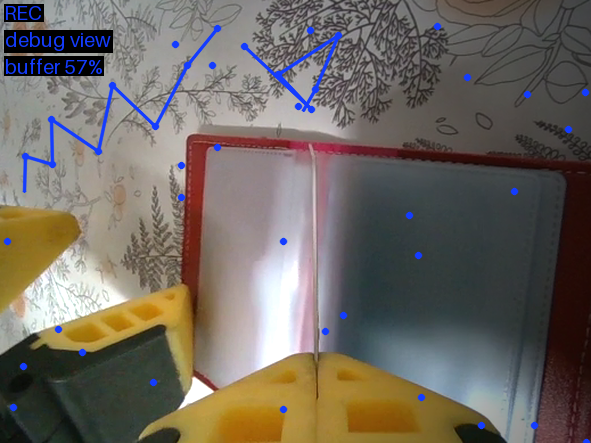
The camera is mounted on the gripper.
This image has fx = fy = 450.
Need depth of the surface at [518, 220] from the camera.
Around 10.3cm.

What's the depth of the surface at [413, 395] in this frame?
It's roughly 7.2cm from the lens.

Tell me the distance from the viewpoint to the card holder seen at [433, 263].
Estimated at 11.8cm.

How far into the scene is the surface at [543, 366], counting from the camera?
Looks like 10.3cm.

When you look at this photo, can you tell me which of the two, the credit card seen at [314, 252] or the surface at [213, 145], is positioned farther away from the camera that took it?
The surface at [213, 145] sits farther back.

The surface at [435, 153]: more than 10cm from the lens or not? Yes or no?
yes

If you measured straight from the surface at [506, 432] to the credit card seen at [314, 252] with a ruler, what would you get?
~7.1cm

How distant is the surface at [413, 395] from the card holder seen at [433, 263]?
My estimate is 5.2cm.

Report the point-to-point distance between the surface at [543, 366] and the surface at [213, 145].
approx 13.5cm

